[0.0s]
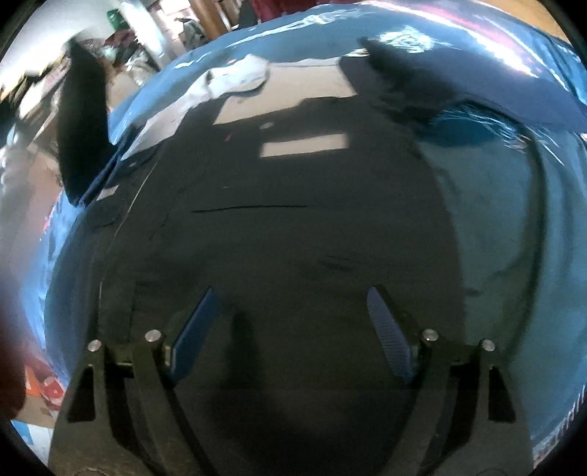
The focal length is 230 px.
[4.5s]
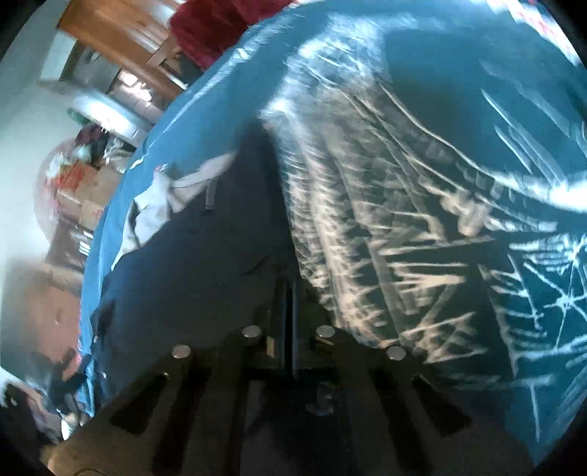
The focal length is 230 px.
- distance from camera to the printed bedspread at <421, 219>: 91 millimeters
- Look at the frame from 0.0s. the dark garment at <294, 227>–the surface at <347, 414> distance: 127 millimeters
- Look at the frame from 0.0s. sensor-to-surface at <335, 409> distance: 89 millimeters
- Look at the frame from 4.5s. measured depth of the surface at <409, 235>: 93 millimeters
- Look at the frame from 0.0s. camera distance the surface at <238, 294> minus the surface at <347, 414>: 61 millimeters
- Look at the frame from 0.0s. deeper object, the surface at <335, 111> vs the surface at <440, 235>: the surface at <335, 111>
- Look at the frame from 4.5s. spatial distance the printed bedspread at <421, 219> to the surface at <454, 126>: 57 millimeters
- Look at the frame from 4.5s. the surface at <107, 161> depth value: 1448 millimeters
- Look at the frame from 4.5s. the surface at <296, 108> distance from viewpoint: 187 millimeters
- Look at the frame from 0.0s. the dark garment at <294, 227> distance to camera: 161 millimeters
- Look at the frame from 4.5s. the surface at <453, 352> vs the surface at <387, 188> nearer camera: the surface at <453, 352>
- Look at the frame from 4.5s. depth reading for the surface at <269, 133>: 199 millimeters
